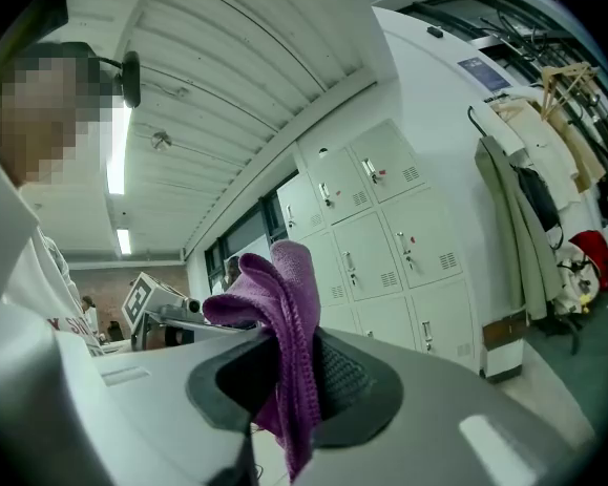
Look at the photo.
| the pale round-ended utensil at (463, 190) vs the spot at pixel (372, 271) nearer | No pale round-ended utensil in this image |
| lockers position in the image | (383, 247) |
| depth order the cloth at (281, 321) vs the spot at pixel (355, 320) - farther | spot at pixel (355, 320) |
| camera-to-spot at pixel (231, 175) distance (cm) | 223.2 |
